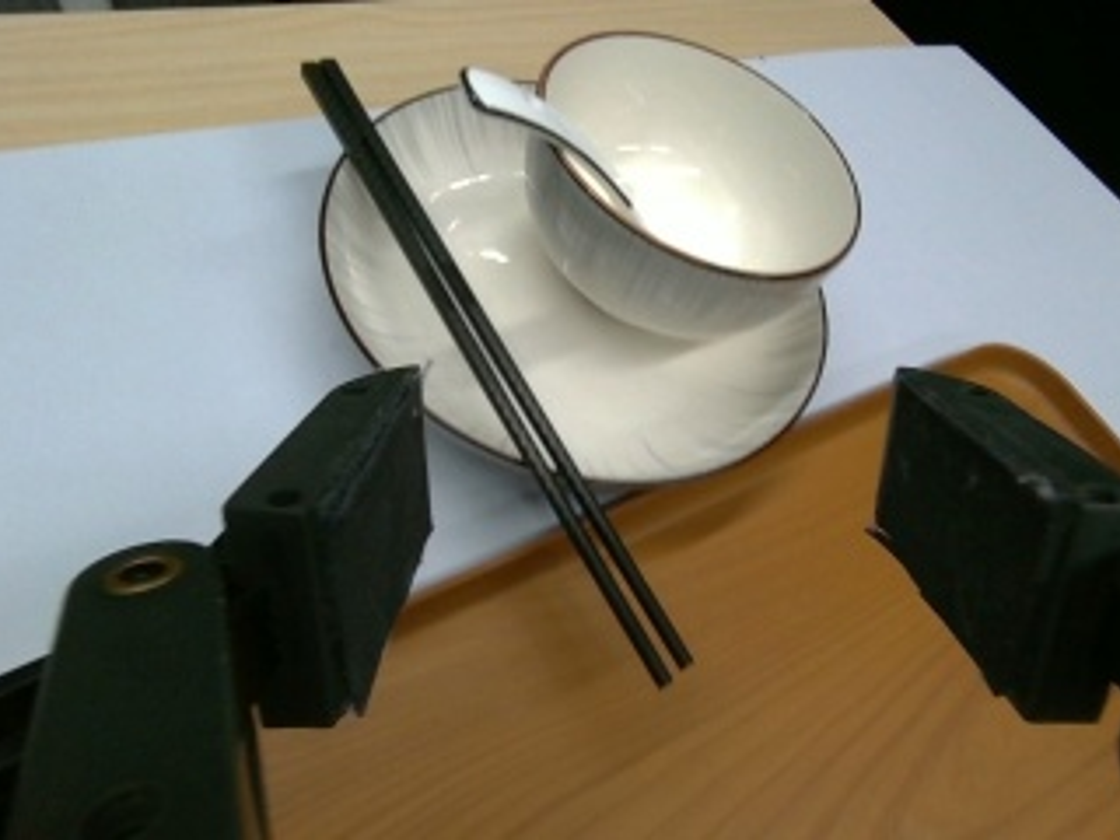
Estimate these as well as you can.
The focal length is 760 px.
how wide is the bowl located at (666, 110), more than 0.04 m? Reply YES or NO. YES
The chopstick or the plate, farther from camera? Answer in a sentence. The plate is the farther one.
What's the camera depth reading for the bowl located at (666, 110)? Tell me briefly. Around 0.283 m.
